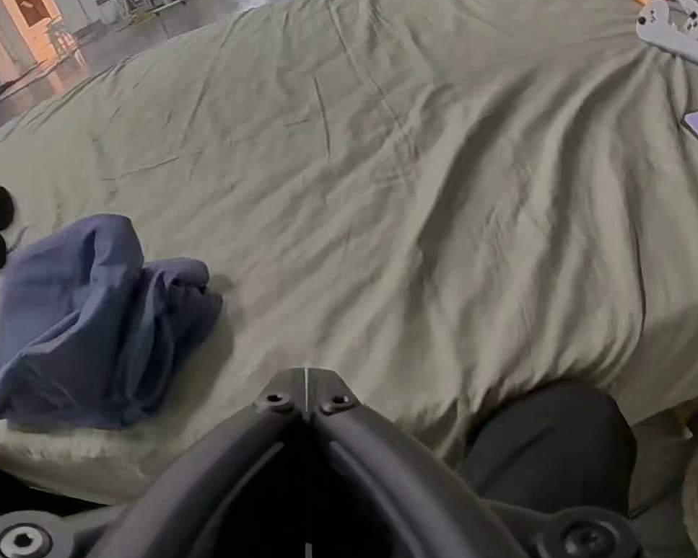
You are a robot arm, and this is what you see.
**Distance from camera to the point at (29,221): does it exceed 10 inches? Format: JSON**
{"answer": true}

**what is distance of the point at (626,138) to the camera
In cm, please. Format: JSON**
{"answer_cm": 31.8}

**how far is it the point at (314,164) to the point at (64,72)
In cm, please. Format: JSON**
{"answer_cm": 554.6}

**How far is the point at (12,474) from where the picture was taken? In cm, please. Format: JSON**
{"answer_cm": 30.9}

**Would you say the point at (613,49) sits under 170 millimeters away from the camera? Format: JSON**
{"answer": false}

